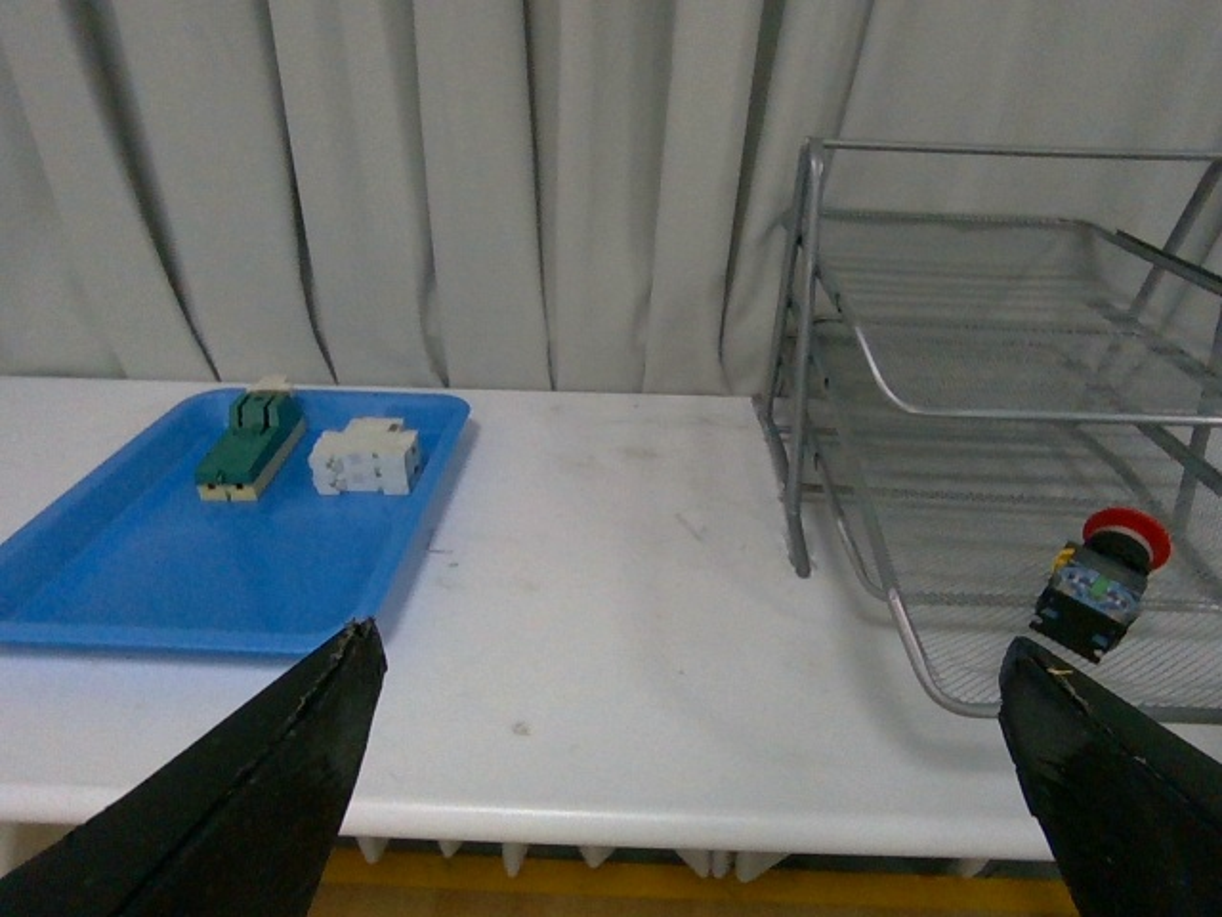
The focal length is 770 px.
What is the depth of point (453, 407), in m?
0.678
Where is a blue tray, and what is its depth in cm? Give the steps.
Position in the image: (128, 564)
Edge pixels: (40, 513), (435, 527)
Apparent size = sqrt((435 - 40)**2 + (527 - 513)**2) = 395 px
Actual size ~ 27.0 cm
Depth = focal length * actual size / apparent size = 770 * 27.0 / 395 = 52.6 cm
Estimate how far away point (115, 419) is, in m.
0.708
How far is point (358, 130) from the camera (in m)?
0.621
